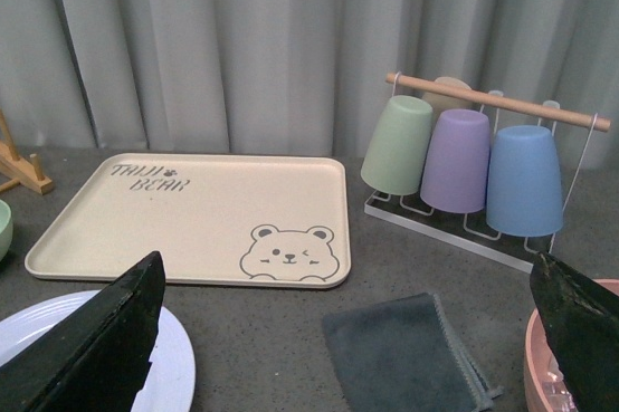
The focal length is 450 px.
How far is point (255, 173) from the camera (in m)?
0.692
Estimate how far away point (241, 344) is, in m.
0.423
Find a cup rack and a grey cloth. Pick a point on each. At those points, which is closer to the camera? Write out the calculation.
Cup rack: pixel (407, 212), depth ~ 59.5 cm
Grey cloth: pixel (405, 369), depth ~ 39.2 cm
Depths: 39.2 < 59.5
Answer: grey cloth
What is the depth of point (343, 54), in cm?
69.0
